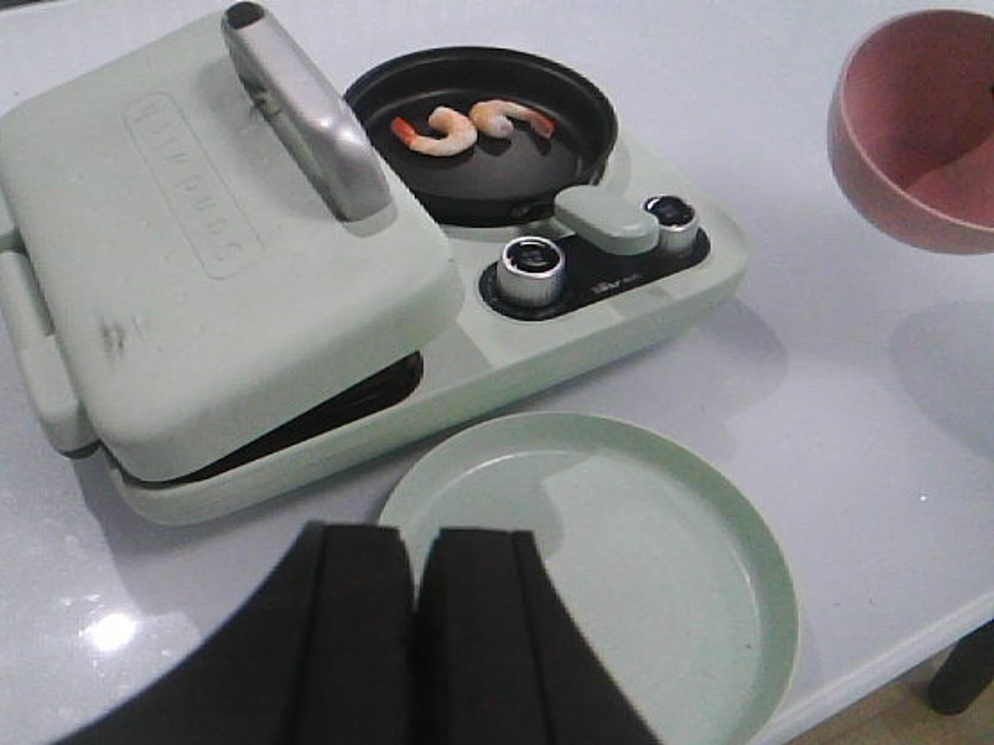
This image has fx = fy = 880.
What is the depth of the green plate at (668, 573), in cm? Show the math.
Real size ~ 17.8 cm
Edge pixels: (454, 436), (786, 685)
Size in the image = sqrt((786 - 454)**2 + (685 - 436)**2) = 415 px
Depth = focal length * real size / size in the image = 880 * 17.8 / 415 = 37.7 cm
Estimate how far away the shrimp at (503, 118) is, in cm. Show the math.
Real size ~ 5.1 cm
Edge pixels: (470, 118), (551, 118)
Size in the image = 551 - 470 = 81 px
Depth = focal length * real size / size in the image = 880 * 5.1 / 81 = 55.4 cm
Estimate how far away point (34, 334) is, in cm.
39.3
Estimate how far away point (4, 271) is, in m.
0.427
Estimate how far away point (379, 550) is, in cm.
10.8
